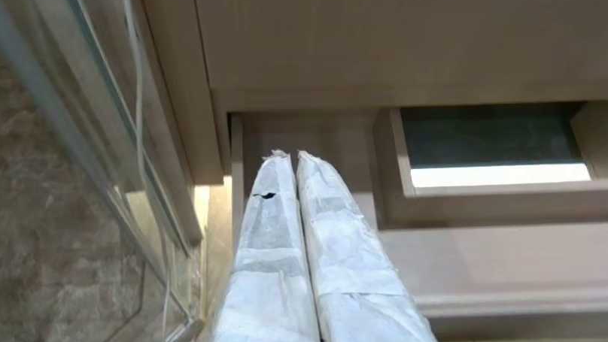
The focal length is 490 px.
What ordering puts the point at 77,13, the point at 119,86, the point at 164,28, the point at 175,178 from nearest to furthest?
the point at 77,13
the point at 119,86
the point at 164,28
the point at 175,178

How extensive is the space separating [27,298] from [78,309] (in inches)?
4.19

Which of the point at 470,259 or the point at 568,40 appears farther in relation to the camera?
the point at 470,259

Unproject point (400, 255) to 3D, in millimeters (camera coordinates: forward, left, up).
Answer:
(792, -151, -137)

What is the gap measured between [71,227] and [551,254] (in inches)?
35.51

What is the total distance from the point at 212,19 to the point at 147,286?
0.606m

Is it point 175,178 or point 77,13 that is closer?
point 77,13

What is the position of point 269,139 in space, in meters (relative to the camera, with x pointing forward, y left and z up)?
(0.861, 0.066, 0.054)

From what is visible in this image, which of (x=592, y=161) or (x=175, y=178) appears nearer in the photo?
(x=175, y=178)

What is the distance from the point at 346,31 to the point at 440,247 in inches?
15.98

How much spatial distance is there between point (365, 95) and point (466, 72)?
5.24 inches

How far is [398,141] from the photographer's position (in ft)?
2.495

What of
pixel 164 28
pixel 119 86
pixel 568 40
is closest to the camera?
pixel 119 86

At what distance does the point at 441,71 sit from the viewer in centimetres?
65.9

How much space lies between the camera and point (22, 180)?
1.003 m

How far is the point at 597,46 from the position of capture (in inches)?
25.65

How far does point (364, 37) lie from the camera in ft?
1.932

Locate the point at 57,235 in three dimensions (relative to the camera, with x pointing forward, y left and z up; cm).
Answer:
(95.6, 51.9, -13.6)

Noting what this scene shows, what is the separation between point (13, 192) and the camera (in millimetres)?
987

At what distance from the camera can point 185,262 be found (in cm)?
94.4

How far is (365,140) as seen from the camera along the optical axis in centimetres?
88.2

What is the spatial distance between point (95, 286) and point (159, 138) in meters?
0.449

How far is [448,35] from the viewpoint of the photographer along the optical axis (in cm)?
60.0
